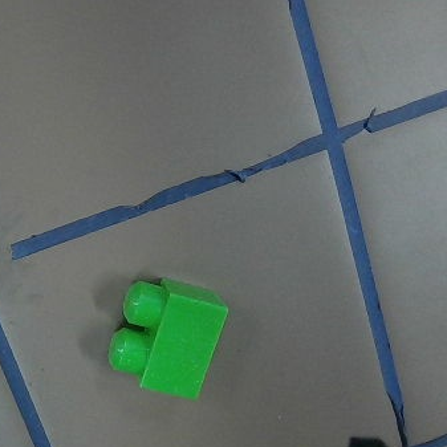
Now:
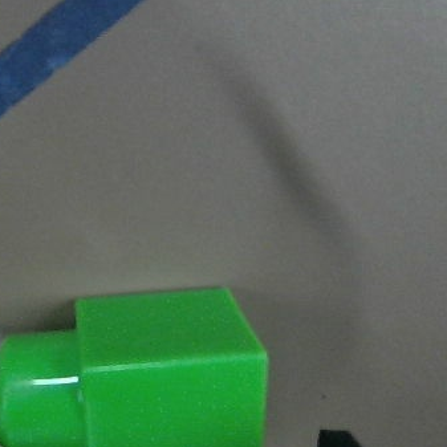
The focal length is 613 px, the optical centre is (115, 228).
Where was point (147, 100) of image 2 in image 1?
[211, 217]
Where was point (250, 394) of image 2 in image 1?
[219, 321]
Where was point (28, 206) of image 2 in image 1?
[160, 239]
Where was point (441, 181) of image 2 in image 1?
[300, 276]
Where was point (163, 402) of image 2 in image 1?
[192, 314]
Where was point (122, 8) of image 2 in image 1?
[213, 186]
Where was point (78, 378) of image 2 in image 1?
[167, 298]
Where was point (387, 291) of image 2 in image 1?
[272, 313]
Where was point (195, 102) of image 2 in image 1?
[226, 222]
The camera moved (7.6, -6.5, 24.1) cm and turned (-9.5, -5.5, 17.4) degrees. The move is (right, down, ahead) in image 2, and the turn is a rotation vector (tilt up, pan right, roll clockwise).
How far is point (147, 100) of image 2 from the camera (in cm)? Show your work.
Match in image 1: (211, 217)
Lens distortion: small
Corrected for the turn = (211, 217) rotated by (9.5, 5.5, -17.4) degrees = (250, 76)
Disparity in x = 250 - 147 = 103 px
Pixels from centre = 250 - 115 = 135 px
Depth = (focal length * move right - pixels from centre * move ahead) / disparity = (613 * 7.6 - 135 * 24.1) / 103 = (4658.8 - 3253.5) / 103 = 1405.3 / 103 = 13.6 cm
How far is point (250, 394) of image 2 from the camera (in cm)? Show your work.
Match in image 1: (219, 321)
Lens distortion: small
Corrected for the turn = (219, 321) rotated by (9.5, 5.5, -17.4) degrees = (287, 176)
Disparity in y = 176 - 394 = -218 px
Pixels from centre = 176 - 228 = -52 px
Depth = (focal length * move down - pixels from centre * move ahead) / disparity = (613 * (-6.5) - (-52) * 24.1) / (-218) = (-3984.5 - (-1253.2)) / (-218) = -2731.3 / (-218) = 12.5 cm
